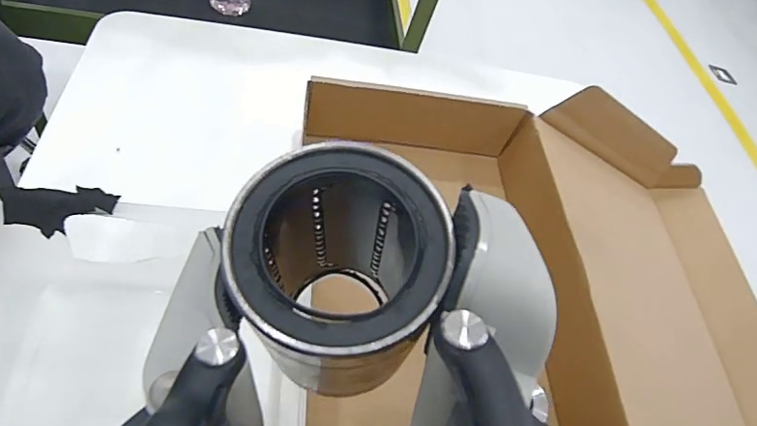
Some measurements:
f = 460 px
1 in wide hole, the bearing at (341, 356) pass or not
No

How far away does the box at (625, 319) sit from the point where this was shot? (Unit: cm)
Roughly 34.3 cm

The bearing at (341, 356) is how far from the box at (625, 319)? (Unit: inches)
Roughly 12.7 in

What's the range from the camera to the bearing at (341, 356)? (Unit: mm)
Roughly 98 mm

